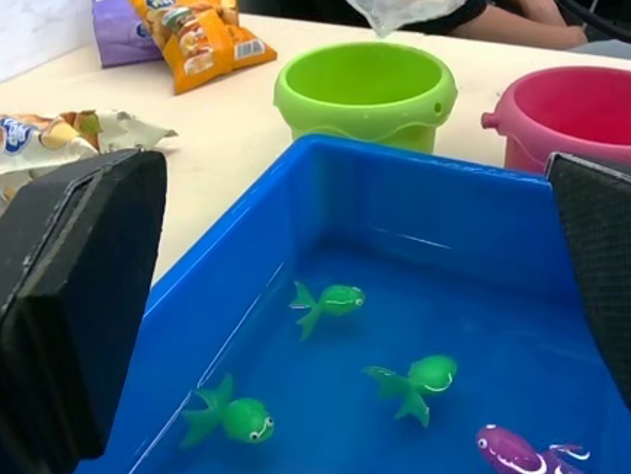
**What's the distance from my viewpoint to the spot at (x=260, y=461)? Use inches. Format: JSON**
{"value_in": 9.2}

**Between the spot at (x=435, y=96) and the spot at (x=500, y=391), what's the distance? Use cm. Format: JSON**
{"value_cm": 16.7}

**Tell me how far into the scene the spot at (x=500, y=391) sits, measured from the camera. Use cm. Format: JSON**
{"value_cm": 25.2}

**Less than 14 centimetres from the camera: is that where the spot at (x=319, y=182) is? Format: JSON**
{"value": false}

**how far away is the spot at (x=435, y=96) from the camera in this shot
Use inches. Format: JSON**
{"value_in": 12.9}

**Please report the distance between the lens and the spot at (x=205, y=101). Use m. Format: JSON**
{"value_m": 0.556}

